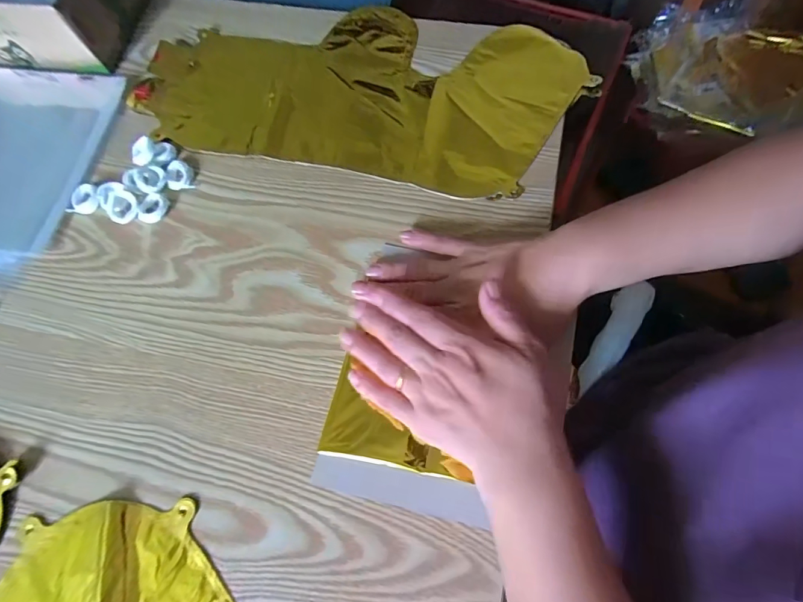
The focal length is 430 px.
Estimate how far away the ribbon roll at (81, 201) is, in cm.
38.2
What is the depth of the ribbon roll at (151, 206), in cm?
37.9
